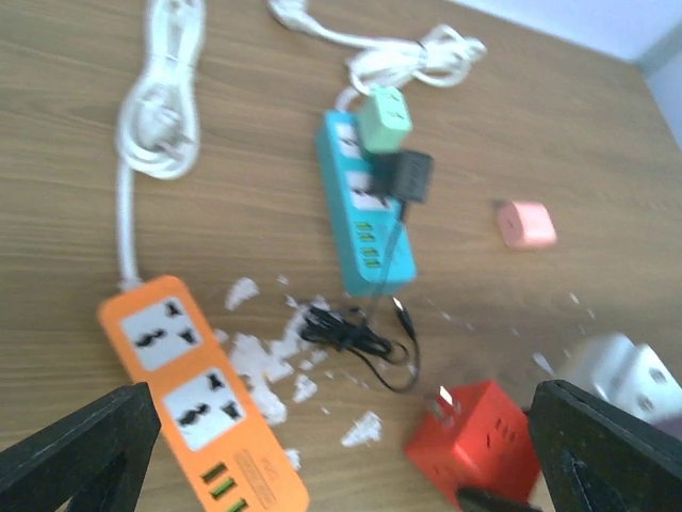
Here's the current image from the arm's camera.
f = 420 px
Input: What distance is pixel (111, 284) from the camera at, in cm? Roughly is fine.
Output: 27 centimeters.
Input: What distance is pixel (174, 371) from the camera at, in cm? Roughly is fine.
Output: 23 centimeters.
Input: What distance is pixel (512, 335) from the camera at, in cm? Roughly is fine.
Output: 37 centimeters.
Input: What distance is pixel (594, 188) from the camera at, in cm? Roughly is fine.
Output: 52 centimeters.
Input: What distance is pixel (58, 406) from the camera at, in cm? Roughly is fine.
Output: 23 centimeters.
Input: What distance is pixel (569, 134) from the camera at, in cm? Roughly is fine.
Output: 55 centimeters.
